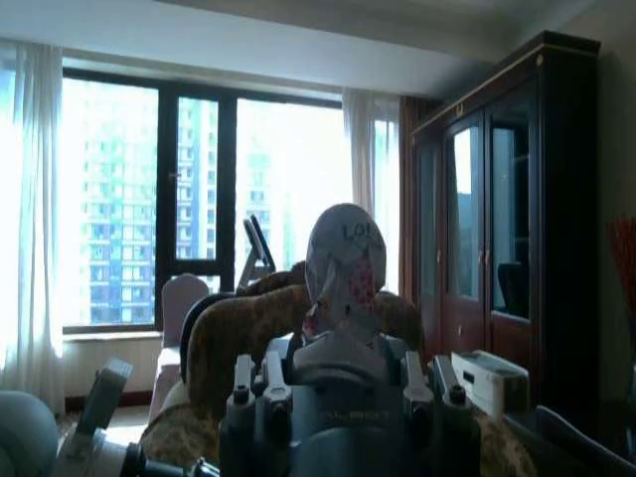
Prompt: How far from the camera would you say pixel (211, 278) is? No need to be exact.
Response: 281 cm

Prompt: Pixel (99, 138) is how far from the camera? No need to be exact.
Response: 259 cm

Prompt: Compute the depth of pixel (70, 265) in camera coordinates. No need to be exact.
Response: 251 cm

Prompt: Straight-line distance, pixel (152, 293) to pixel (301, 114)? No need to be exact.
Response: 175 cm

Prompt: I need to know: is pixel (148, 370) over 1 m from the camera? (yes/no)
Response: yes

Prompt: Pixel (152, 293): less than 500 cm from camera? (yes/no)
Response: yes

